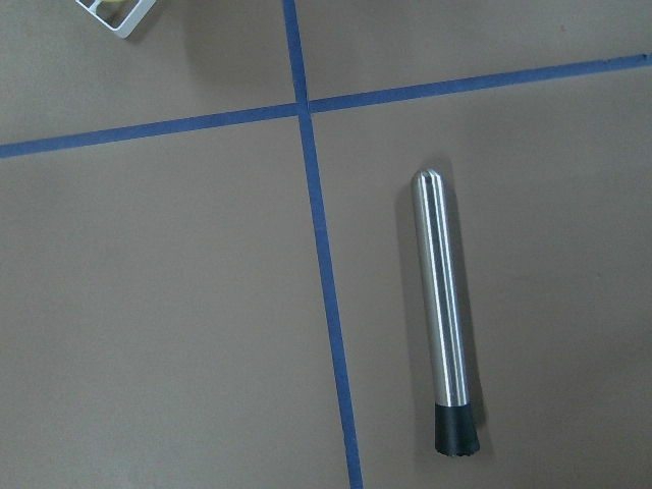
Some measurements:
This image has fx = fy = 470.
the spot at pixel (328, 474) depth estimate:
36.7 centimeters
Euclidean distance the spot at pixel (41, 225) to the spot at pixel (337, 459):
29.2 centimeters
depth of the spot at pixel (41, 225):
36.4 centimeters
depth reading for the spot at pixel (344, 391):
36.6 centimeters
